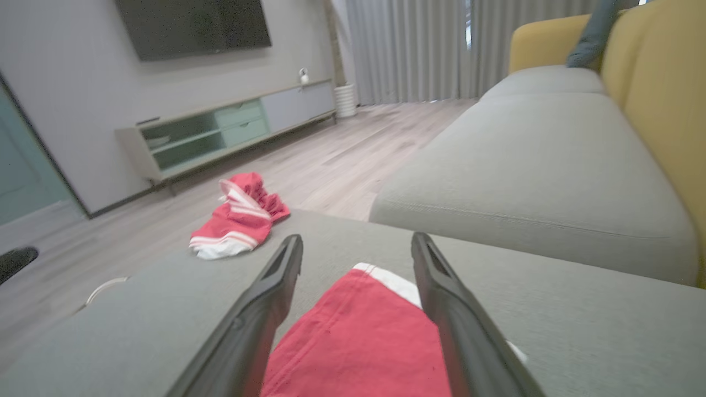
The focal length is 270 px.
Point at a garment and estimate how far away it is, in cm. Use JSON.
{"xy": [236, 229], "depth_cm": 44.9}
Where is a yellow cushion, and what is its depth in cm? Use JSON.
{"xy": [629, 32], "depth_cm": 111.8}
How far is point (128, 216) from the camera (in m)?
1.756
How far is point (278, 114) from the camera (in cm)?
252.8
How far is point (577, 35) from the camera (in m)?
1.859
